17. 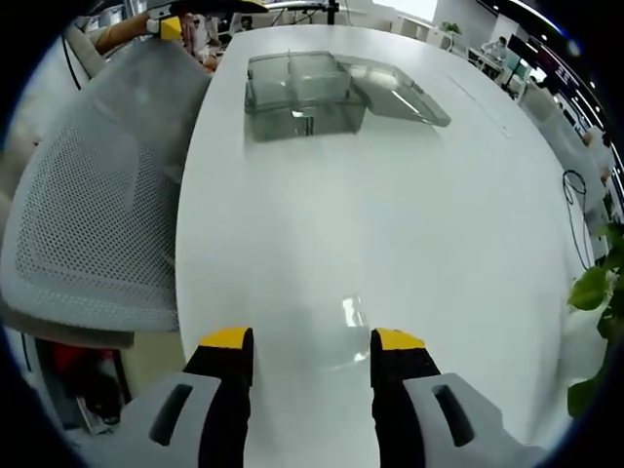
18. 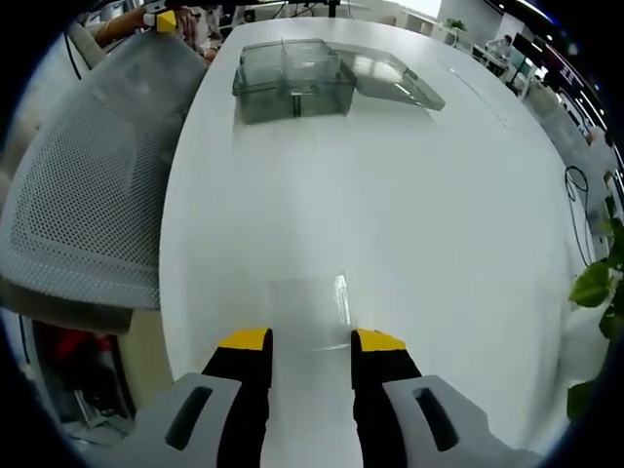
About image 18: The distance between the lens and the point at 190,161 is seventeen centimetres.
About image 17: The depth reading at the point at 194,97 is twenty-four centimetres.
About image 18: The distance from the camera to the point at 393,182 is sixteen centimetres.
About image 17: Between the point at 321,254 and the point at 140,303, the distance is fourteen centimetres.
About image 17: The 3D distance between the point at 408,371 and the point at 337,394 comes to eight centimetres.
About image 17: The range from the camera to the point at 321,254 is fifteen centimetres.
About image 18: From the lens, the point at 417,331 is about twelve centimetres away.
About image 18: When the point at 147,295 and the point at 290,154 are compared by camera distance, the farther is the point at 290,154.
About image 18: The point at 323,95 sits sixteen centimetres from the camera.
